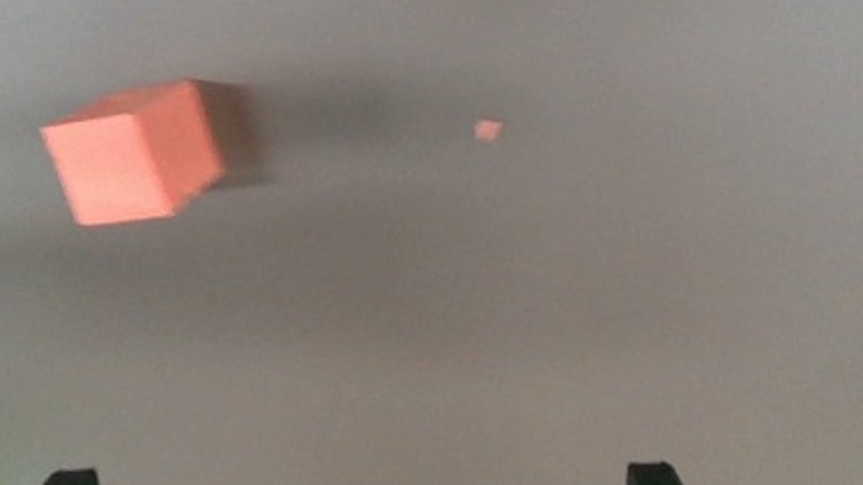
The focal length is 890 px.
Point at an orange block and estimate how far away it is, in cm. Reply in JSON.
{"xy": [134, 155], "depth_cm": 45.5}
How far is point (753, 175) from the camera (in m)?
0.455
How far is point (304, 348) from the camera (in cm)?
57.4
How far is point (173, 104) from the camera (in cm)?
49.4
